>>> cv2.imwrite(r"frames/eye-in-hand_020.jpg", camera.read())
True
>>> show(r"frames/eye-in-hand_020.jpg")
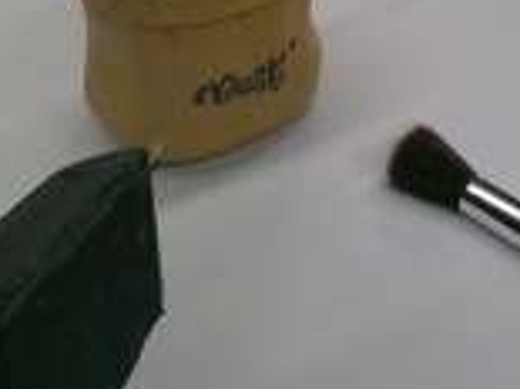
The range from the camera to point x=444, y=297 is 22.1 centimeters.
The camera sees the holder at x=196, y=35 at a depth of 22.3 centimeters.
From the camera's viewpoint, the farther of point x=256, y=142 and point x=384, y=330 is point x=256, y=142.
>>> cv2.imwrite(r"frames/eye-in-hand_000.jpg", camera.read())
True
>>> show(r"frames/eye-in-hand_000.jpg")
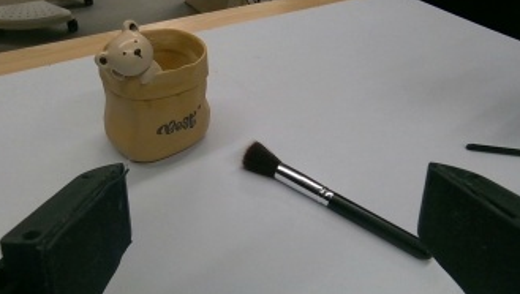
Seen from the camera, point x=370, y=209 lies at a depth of 25.7 centimeters.
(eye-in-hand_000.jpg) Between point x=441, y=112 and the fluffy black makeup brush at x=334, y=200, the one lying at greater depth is point x=441, y=112.
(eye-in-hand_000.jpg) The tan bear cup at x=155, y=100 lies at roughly 23.1 centimeters from the camera.
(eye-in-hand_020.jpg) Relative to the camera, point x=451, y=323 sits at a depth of 21.5 centimeters.
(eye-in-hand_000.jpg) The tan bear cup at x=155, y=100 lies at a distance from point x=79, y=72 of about 17.8 centimeters.
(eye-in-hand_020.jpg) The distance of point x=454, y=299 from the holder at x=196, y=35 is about 11.3 centimeters.
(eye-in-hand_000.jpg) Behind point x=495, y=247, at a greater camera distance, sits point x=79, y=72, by 28.1 centimeters.
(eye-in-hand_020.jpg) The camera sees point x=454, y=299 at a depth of 22.0 centimeters.
